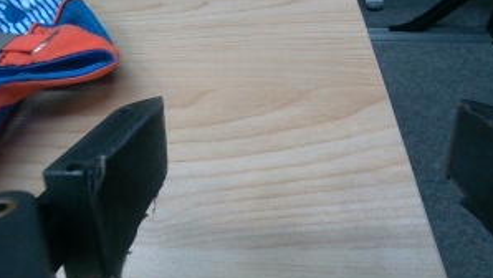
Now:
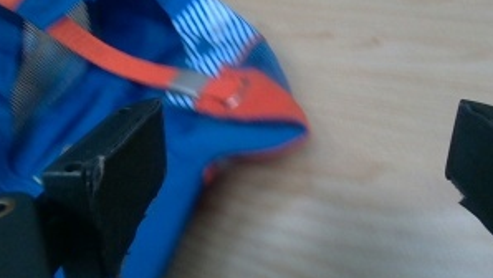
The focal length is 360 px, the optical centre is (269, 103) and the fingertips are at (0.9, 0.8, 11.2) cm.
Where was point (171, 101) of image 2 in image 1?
out of view
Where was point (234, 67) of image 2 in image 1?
[46, 25]
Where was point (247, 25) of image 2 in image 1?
out of view
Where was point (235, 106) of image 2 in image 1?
[40, 50]
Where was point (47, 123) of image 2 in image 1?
out of view
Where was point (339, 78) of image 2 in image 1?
[169, 33]
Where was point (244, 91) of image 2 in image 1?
[52, 39]
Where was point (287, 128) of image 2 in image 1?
[97, 61]
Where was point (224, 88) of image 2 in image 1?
[30, 41]
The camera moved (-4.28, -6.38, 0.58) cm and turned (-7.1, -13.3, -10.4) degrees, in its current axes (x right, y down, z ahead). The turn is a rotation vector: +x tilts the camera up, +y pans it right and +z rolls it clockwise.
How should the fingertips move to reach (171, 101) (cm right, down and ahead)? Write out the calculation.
In image 1: out of view, so can't triangulate
Depth ≈ 19.5 cm
Right of the camera = (x − centre x) × depth / focal length = (171 − 269) × 19.5 / 360 = -5.3 cm
Down from the camera = (y − centre y) × depth / focal length = (101 − 103) × 19.5 / 360 = -0.1 cm
Offset = (right, down, depth) − fingertips = (-5.3, -0.1, 19.5) − (0.9, 0.8, 11.2) = (-6.2, -0.9, 8.3) cm
Would closing now pinch that exact spot? no
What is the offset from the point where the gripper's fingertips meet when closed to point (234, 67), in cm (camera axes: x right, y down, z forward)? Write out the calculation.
In image 1: (46, 25)
Lens distortion: small
With the camera's turn undone = (46, 25) rotated by (7.1, 13.3, 10.4) degrees = (162, -42)
Shift in y = -42 − 67 = -109 px
Pixels from centre = -42 − 103 = -145 px
Depth = (focal length × move down − pixels from centre × move ahead) / shift = (360 × (-6.38) − (-145) × 0.58) / (-109) = (-2296.8 − (-84.1)) / (-109) = -2212.7 / (-109) = 20.3 cm
Right of the camera = (x − centre x) × depth / focal length = (234 − 269) × 20.3 / 360 = -2.0 cm
Down from the camera = (y − centre y) × depth / focal length = (67 − 103) × 20.3 / 360 = -2.0 cm
Offset = (right, down, depth) − fingertips = (-2.0, -2.0, 20.3) − (0.9, 0.8, 11.2) = (-2.9, -2.8, 9.1) cm
Would closing now pinch that exact spot? no
